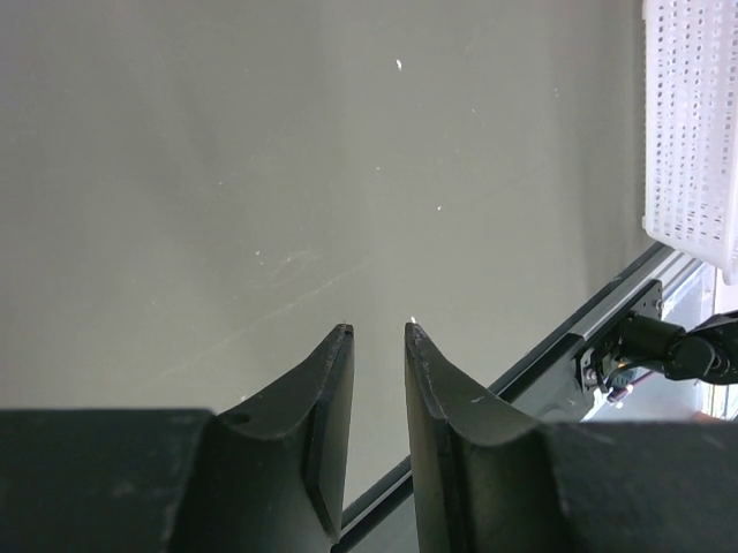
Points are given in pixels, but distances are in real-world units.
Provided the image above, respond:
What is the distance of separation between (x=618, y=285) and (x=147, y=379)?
53.4 cm

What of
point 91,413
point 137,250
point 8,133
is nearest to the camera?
point 91,413

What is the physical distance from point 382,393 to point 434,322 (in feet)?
0.236

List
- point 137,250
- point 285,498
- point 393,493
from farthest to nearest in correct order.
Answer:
1. point 393,493
2. point 137,250
3. point 285,498

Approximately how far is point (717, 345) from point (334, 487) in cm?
52.8

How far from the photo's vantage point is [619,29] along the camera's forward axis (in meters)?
0.440

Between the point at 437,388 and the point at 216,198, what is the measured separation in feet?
0.648

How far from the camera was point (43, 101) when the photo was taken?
0.195 metres

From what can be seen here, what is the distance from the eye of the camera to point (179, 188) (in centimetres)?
23.4

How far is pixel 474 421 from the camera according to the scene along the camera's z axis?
7.2cm

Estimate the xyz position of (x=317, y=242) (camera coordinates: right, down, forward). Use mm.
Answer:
(-37, -22, 291)

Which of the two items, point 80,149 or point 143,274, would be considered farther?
point 143,274

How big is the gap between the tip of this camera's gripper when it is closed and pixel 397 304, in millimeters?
196

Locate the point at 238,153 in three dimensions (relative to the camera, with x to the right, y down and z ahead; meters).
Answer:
(-0.076, -0.068, 0.249)

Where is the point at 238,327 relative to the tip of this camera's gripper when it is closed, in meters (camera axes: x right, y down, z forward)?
(-0.083, 0.011, 0.122)

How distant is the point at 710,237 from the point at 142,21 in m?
0.556

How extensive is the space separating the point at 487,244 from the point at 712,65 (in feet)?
0.944

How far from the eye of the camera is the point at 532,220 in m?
0.423

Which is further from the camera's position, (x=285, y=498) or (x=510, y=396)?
(x=510, y=396)

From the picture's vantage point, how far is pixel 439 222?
351mm

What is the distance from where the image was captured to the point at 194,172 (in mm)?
237

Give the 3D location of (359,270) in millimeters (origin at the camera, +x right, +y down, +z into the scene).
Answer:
(-11, -5, 316)

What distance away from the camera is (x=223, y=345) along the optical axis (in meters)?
0.268

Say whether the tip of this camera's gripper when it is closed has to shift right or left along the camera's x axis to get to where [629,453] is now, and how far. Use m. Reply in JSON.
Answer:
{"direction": "right", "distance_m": 0.017}

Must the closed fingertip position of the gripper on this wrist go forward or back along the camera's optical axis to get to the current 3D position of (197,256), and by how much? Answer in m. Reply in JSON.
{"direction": "forward", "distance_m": 0.098}

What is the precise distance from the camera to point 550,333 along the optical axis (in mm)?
489

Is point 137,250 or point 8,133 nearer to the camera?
point 8,133
